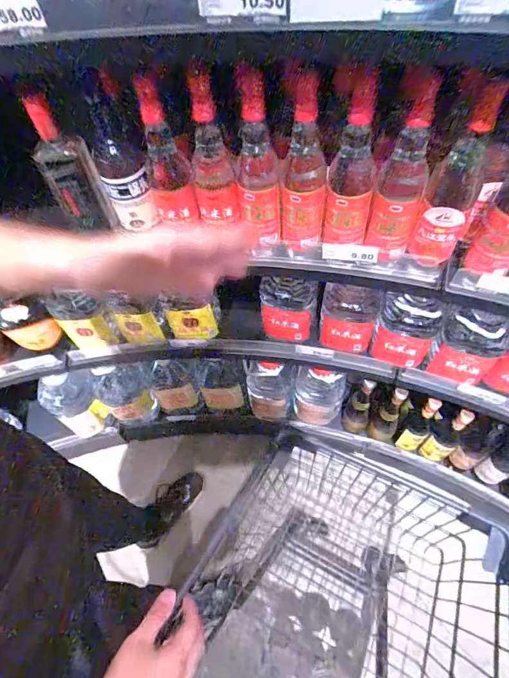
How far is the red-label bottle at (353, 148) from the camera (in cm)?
56.5
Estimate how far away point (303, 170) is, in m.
0.55
